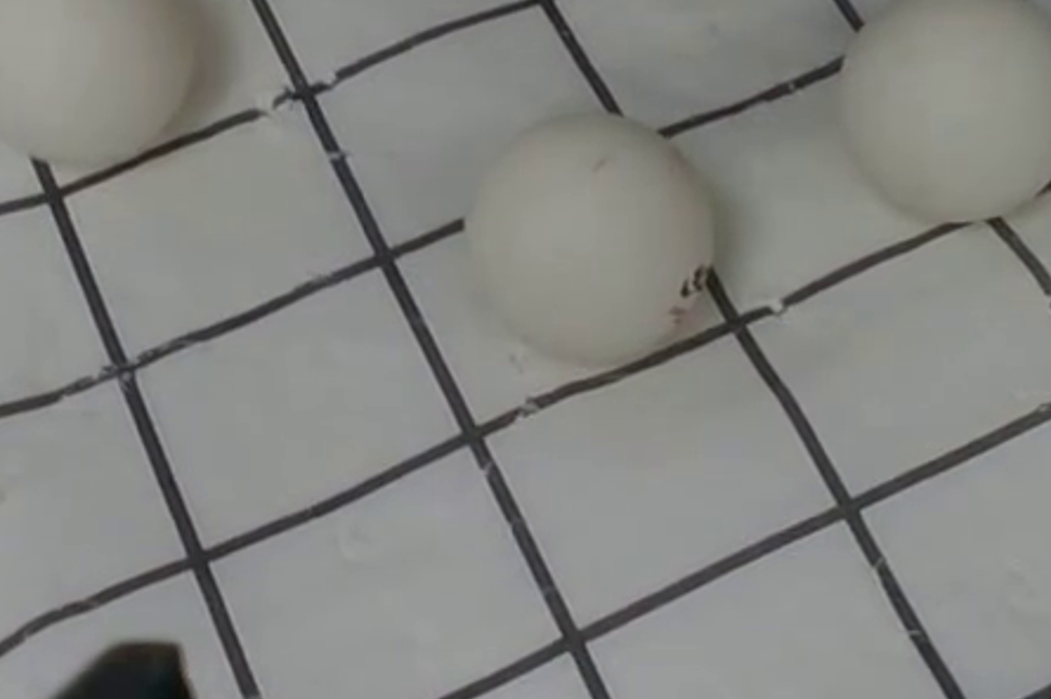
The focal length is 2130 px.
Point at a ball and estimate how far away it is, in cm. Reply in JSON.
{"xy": [960, 76], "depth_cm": 34.3}
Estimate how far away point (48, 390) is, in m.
0.360
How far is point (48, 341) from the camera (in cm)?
36.5
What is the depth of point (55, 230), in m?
0.376
